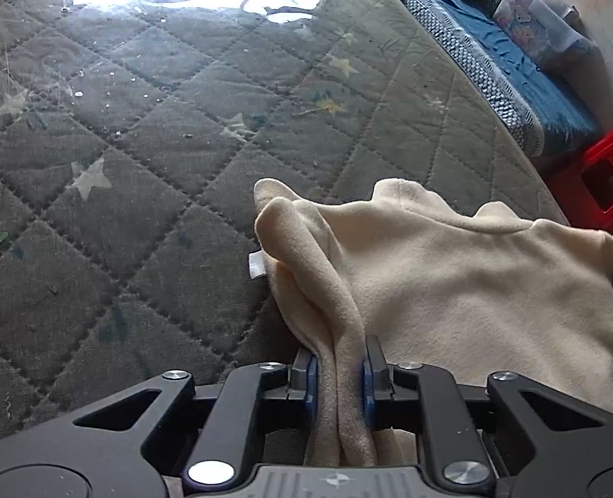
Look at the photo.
The real-world distance between the point at (262,326) and the point at (389,49) is approximately 30.8 cm.
From the lens, the point at (197,371) is about 15.9 cm away.
Depth-wise, of the point at (431,150) and the point at (421,88), the nearer is the point at (431,150).
Along the camera's viewing axis, the point at (262,326) is 17.9 cm out.
A string stretched from the point at (586,447) to the point at (431,150) would measure 27.2 cm.
The depth of the point at (586,447) is 5.8 cm.
Depth comparison of the point at (458,159) and the point at (389,49): the farther is the point at (389,49).
The direct distance between the point at (421,88) and the point at (458,159) works out to 8.3 cm.
